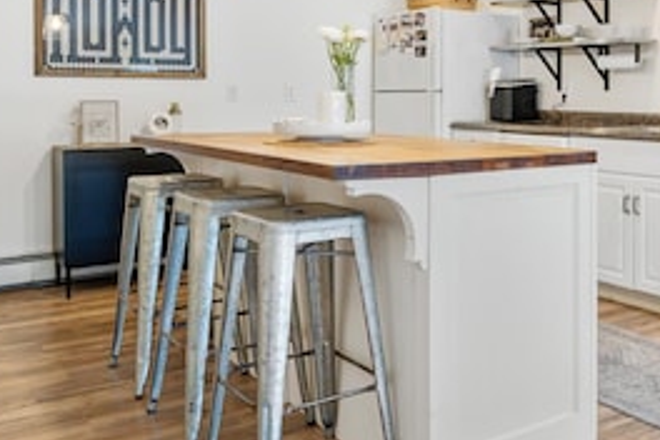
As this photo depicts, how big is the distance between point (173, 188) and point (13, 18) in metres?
2.18

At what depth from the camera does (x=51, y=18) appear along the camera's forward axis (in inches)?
188

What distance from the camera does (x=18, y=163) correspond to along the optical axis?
4814 millimetres

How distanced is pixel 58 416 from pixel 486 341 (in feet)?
5.11

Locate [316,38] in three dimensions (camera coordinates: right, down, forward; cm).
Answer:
(-8, -127, 561)

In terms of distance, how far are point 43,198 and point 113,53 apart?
92 cm

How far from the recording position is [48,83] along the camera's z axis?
15.9ft

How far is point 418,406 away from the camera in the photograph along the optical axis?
220cm

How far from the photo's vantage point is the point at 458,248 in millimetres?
2144

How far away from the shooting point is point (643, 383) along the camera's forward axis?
2998 millimetres

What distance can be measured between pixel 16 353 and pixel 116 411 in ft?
2.95

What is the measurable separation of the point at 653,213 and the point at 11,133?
138 inches

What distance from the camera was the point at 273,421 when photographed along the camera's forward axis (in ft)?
6.89

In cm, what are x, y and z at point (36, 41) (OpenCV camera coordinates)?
(-163, -102, 477)

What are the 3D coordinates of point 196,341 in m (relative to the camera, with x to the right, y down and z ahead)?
(-0.38, 0.35, 2.52)

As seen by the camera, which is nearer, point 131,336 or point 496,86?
point 131,336

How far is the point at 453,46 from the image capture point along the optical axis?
521 centimetres

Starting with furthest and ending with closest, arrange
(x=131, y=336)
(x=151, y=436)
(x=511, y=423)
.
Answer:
(x=131, y=336) → (x=151, y=436) → (x=511, y=423)

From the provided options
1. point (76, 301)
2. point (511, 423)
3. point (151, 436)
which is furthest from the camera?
point (76, 301)

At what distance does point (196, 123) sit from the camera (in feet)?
17.3

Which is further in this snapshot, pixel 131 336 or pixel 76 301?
pixel 76 301

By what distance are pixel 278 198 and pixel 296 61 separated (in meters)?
2.98
